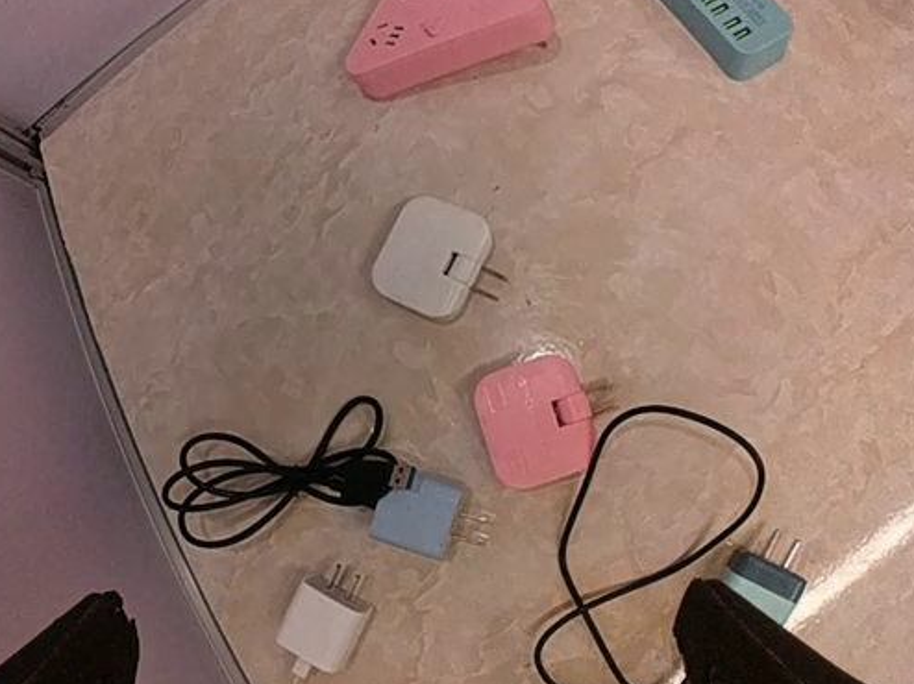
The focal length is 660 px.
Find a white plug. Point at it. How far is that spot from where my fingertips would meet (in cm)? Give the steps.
Where the fingertips would meet: at (402, 631), depth ≈ 9.4 cm
White plug: at (435, 252), depth ≈ 37.3 cm
Ahead = object depth - fingertip depth = 37.3 - 9.4 = 27.9 cm
Right of the fingertips ≈ 2.3 cm
Down from the fingertips ≈ -8.3 cm
Distance = sqrt(ahead^2 + right^2 + down^2) = sqrt(27.9^2 + 2.3^2 + (-8.3)^2) = 29.2 cm
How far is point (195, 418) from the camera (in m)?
0.414
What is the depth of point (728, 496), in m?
0.307
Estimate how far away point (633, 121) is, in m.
0.371
